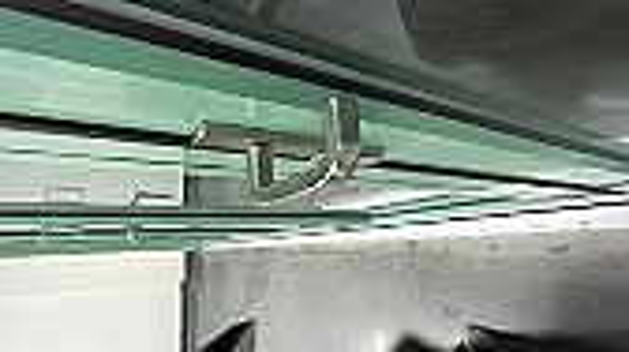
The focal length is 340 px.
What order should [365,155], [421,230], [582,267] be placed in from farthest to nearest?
1. [421,230]
2. [582,267]
3. [365,155]

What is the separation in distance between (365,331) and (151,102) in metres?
1.723

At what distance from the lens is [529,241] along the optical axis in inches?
42.25

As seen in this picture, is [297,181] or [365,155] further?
[365,155]

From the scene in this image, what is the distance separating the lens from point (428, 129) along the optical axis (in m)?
0.304

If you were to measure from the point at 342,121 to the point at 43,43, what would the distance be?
148 mm

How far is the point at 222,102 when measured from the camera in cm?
21.5

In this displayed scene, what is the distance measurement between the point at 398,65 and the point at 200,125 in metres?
0.155

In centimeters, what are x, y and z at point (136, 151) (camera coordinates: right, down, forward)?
(-15.0, -2.1, 28.8)

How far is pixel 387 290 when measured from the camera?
1.577 metres

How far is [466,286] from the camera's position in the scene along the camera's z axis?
48.96 inches

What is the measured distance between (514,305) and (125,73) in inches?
50.14

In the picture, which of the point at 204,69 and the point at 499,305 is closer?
the point at 204,69

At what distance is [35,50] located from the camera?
0.507 feet

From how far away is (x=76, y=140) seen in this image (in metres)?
0.253

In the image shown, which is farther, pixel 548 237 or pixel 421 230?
pixel 421 230

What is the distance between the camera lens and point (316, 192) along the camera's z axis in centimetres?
20.4

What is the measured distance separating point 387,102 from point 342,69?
0.061 m

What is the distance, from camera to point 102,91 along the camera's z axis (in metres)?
0.193

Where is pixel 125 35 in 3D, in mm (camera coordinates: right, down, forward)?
(-98, -73, 176)

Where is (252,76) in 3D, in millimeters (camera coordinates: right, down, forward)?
(-38, -62, 212)

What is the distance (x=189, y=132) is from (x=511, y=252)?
117.0cm

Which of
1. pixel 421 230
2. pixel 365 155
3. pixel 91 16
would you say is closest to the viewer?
pixel 91 16
